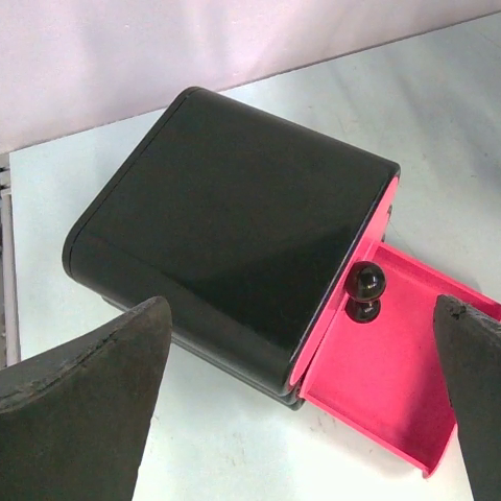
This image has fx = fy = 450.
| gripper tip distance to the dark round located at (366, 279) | 18 centimetres. |
